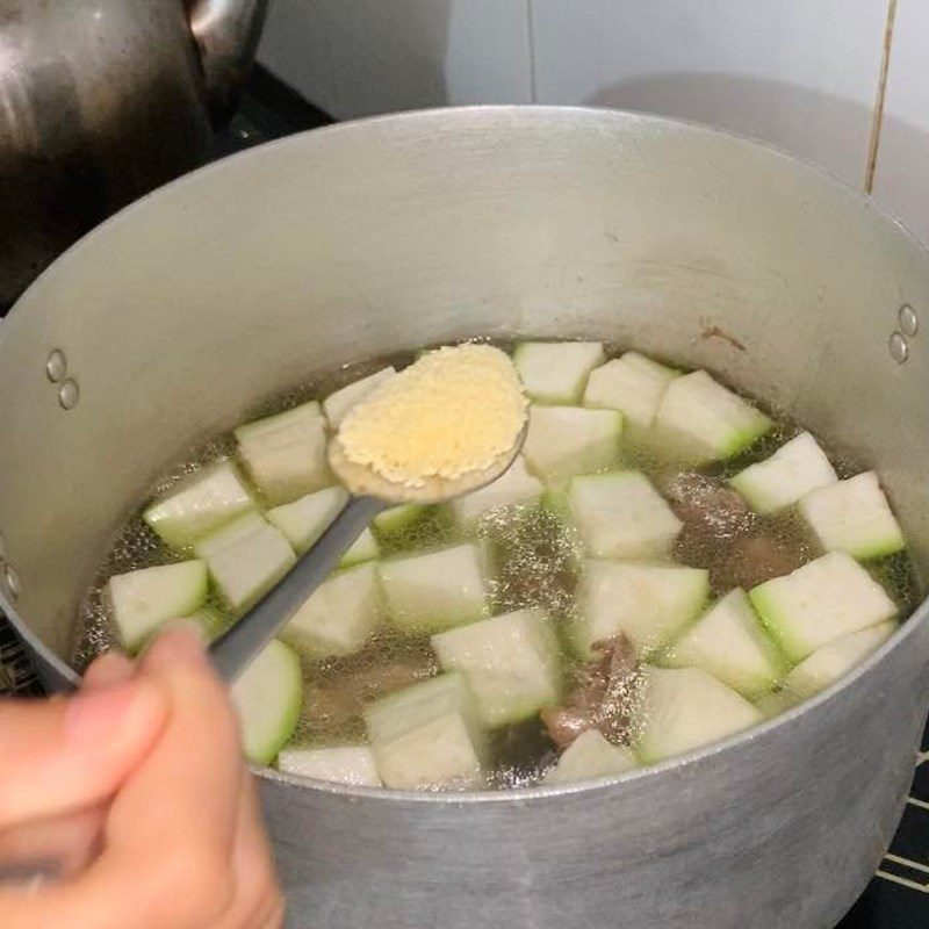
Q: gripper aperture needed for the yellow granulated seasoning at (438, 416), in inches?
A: 1.3 in
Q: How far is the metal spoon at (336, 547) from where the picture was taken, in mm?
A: 486 mm
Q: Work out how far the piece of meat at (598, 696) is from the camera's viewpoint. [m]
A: 0.492 m
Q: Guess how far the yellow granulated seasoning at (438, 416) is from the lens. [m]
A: 0.529 m
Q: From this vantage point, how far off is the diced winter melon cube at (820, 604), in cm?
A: 50.1 cm
